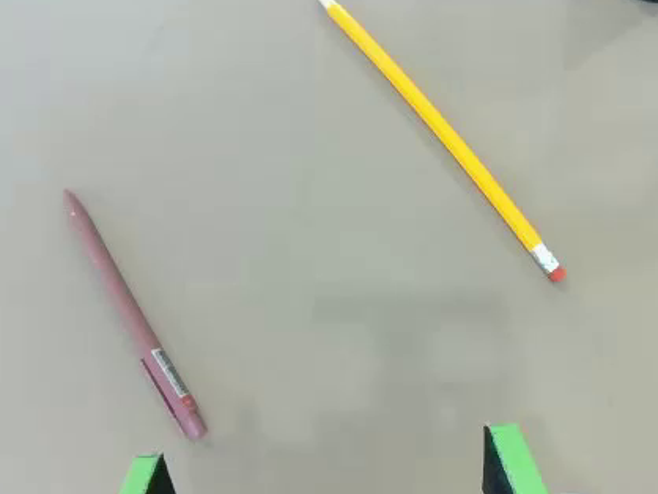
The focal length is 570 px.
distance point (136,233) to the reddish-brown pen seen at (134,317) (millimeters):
42
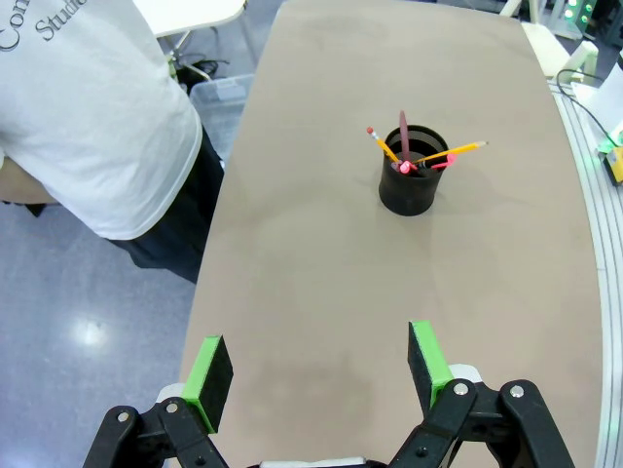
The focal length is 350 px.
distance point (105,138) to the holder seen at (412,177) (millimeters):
418
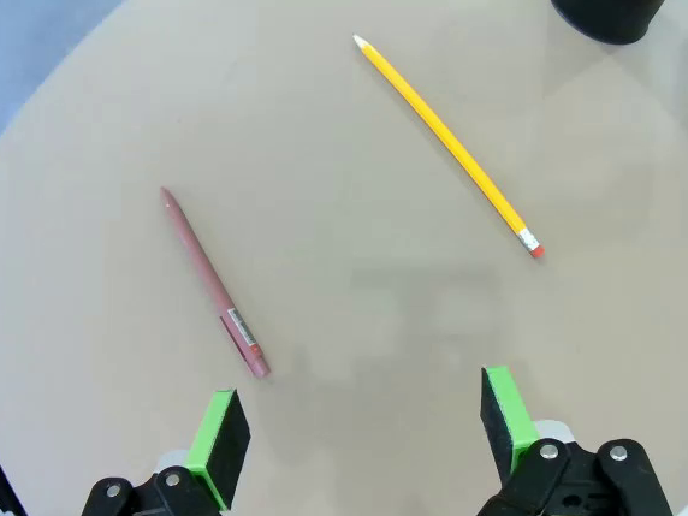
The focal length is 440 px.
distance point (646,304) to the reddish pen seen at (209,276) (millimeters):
274
